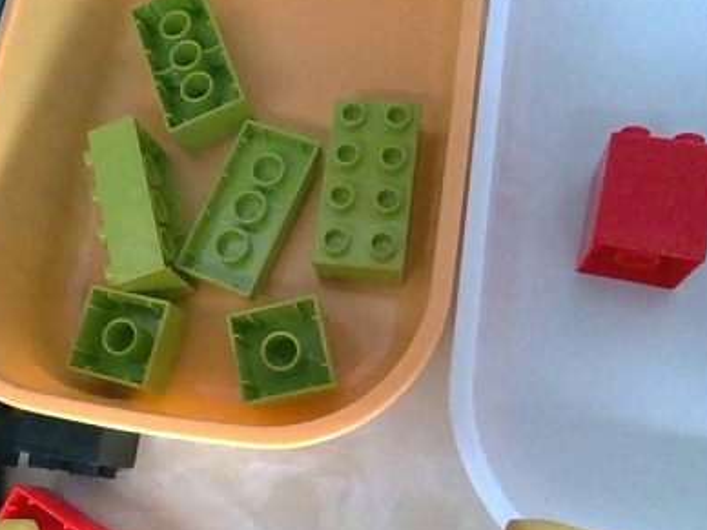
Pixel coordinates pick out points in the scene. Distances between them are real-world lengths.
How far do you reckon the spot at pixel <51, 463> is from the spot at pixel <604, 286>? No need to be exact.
8 inches
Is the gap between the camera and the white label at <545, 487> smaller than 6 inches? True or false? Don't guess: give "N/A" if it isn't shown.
N/A
